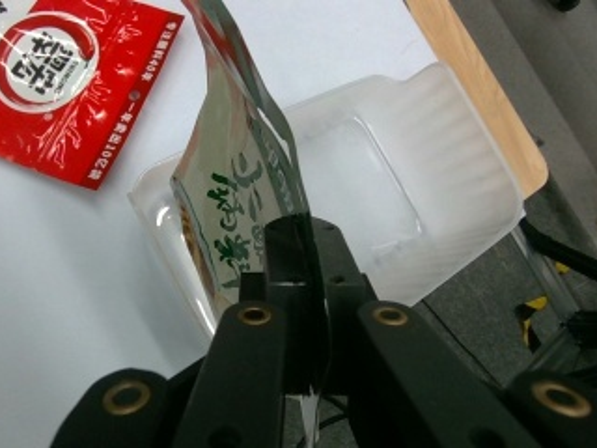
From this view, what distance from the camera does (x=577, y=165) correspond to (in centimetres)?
144.0

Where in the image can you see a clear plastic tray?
[431,157]

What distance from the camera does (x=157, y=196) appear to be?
27.1 centimetres

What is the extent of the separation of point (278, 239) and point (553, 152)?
157.6cm

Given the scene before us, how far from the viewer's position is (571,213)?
137.8cm

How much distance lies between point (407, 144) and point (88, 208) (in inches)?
9.88

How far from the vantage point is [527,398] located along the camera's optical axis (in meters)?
0.06

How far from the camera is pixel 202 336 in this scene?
272 millimetres

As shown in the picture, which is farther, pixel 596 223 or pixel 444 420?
pixel 596 223

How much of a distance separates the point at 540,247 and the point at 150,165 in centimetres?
127.4

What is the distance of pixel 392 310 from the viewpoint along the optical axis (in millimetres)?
74

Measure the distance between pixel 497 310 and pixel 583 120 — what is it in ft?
2.63

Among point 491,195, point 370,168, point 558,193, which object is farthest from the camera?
point 558,193

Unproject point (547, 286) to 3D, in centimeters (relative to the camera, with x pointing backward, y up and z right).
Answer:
(-127.7, -18.8, 74.3)

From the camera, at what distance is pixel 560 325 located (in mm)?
1281

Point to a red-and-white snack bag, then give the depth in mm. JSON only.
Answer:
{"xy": [25, 77], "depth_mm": 260}

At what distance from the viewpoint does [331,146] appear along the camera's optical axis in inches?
13.67

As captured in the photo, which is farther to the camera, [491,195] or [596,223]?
[596,223]

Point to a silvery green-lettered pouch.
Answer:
(237, 193)

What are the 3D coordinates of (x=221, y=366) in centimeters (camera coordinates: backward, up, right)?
(-5.7, -2.0, -1.1)
